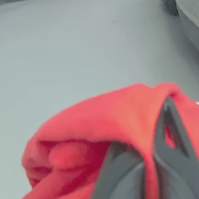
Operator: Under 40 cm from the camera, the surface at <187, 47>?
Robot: no
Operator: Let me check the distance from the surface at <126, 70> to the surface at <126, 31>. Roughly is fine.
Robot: 10 cm
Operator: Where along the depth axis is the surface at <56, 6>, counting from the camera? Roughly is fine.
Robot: 71 cm
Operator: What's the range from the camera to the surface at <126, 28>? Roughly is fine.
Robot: 68 cm
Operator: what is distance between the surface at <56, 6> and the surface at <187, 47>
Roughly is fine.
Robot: 28 cm
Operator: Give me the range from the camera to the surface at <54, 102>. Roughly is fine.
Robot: 57 cm
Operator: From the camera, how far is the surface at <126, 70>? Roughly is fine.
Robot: 62 cm
